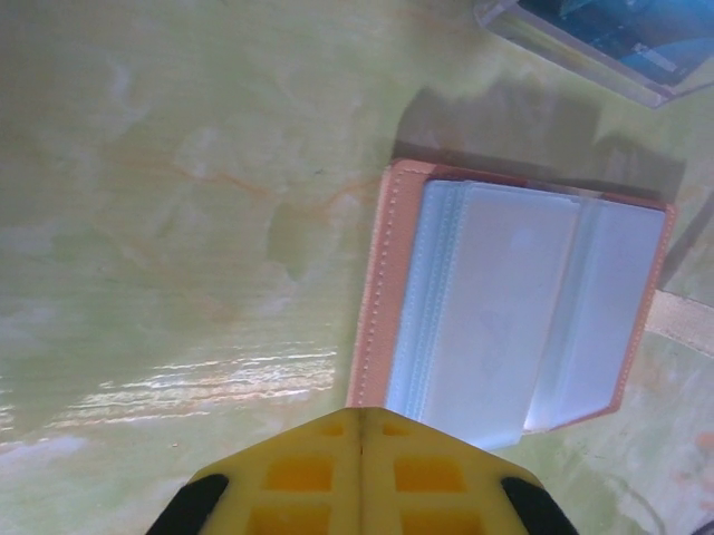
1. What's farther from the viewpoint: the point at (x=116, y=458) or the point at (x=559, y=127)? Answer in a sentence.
The point at (x=559, y=127), it's more distant.
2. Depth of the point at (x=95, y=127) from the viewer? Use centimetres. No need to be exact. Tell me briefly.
Somewhere near 9 cm.
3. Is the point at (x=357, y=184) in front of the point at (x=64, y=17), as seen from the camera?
No
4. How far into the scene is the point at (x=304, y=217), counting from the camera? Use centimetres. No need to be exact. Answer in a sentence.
Its depth is about 12 cm.
